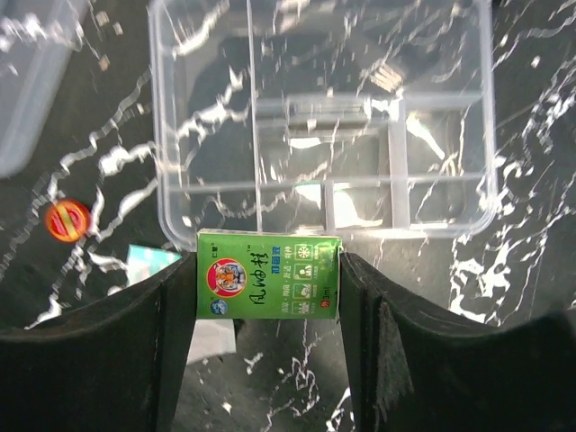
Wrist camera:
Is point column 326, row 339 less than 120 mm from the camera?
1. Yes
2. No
2.

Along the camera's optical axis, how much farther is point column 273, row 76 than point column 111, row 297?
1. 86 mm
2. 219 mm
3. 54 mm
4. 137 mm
4.

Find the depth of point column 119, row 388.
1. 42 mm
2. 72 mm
2.

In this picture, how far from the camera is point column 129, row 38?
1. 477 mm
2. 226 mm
2.

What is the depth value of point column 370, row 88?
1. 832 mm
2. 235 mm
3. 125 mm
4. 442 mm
2.

